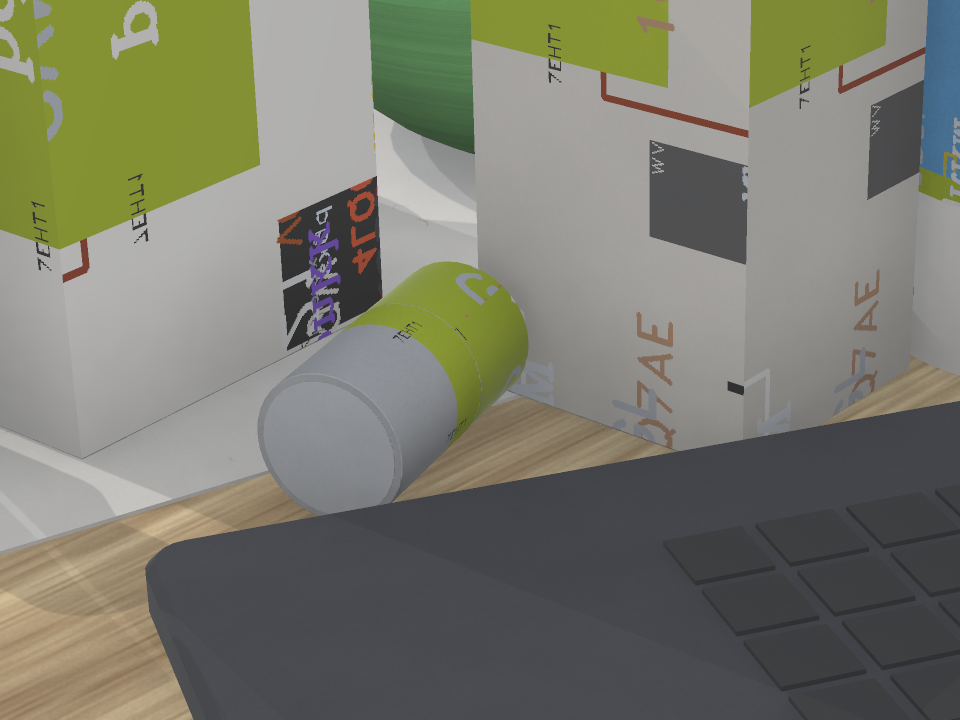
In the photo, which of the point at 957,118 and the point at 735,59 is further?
the point at 957,118

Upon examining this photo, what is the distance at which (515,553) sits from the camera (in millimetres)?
478

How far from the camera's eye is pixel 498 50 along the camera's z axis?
1.741 ft

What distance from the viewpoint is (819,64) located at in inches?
19.95

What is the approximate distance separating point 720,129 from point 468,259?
0.146m

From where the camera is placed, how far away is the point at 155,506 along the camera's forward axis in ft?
1.715

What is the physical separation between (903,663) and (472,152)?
29.1 cm

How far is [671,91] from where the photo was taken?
50.3 centimetres

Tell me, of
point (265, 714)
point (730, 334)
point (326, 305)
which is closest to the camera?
point (265, 714)

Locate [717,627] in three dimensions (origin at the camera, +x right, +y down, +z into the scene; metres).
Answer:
(0.042, 0.048, 0.452)

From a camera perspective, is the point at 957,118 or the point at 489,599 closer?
the point at 489,599

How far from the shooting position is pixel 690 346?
0.523 m

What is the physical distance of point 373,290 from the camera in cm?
60.3

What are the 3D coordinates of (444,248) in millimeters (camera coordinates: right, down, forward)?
(-9, -28, 641)

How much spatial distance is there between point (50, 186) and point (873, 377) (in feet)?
0.601

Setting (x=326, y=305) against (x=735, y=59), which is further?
(x=326, y=305)

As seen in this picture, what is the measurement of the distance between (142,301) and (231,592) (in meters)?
0.097

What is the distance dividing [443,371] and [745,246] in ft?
0.218

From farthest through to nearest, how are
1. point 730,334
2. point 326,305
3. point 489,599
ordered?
point 326,305, point 730,334, point 489,599

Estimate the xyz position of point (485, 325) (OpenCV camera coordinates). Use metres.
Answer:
(0.001, -0.007, 0.535)

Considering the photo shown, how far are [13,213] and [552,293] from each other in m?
0.115

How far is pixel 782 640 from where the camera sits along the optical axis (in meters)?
0.445

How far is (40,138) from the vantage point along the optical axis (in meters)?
0.511
